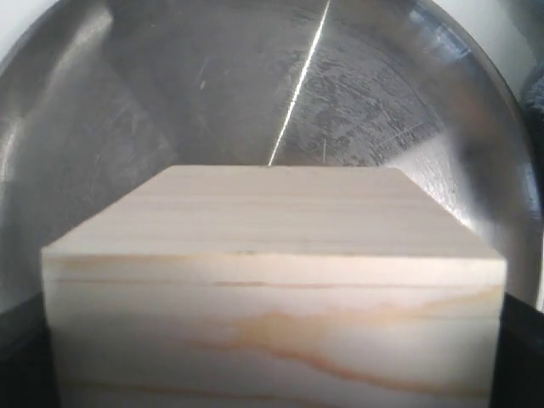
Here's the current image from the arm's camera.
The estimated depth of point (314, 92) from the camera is 0.184 m.
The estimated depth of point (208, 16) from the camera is 0.186 m.
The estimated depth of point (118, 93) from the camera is 0.192 m.
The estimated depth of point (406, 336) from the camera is 0.067 m.
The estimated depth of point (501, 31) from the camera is 0.179 m.
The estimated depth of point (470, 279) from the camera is 0.065 m.
